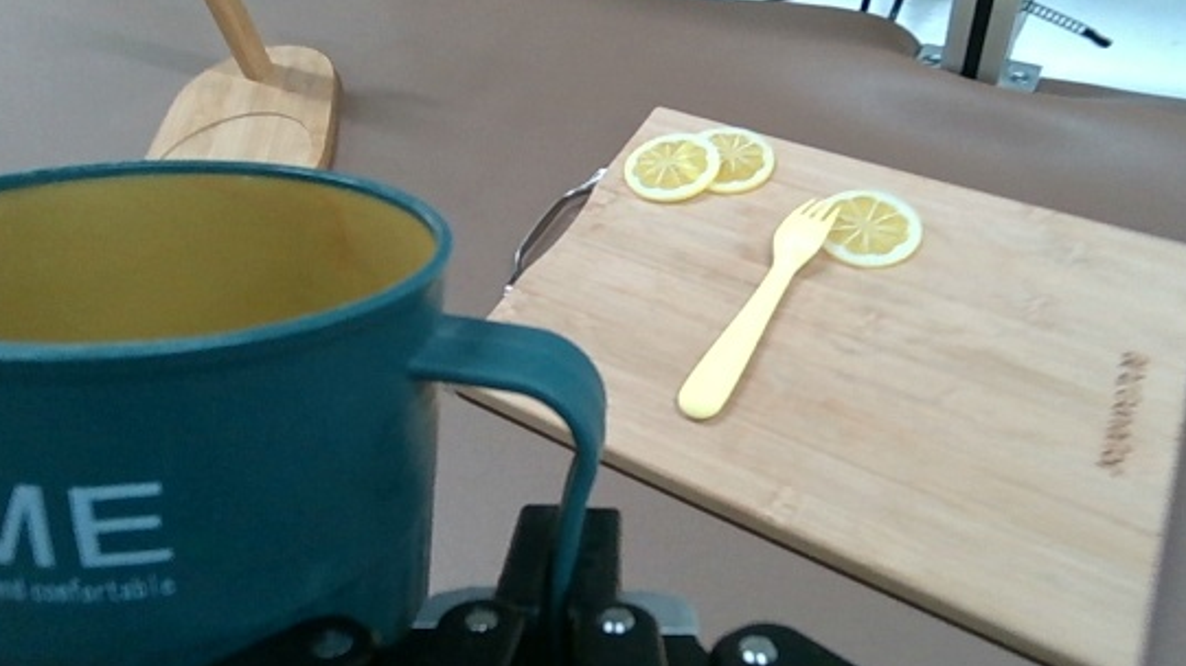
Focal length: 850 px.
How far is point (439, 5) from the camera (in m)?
0.73
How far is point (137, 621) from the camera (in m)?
0.10
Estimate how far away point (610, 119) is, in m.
0.59
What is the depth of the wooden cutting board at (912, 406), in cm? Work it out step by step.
True size ≈ 32.8 cm
Opposite edges: (504, 300), (1173, 474)
Size in pixels = √((1173 − 504)² + (474 − 300)²) = 691 px
Distance from the camera = focal length × true size ÷ size in pixels = 850 × 32.8 ÷ 691 = 40.3 cm
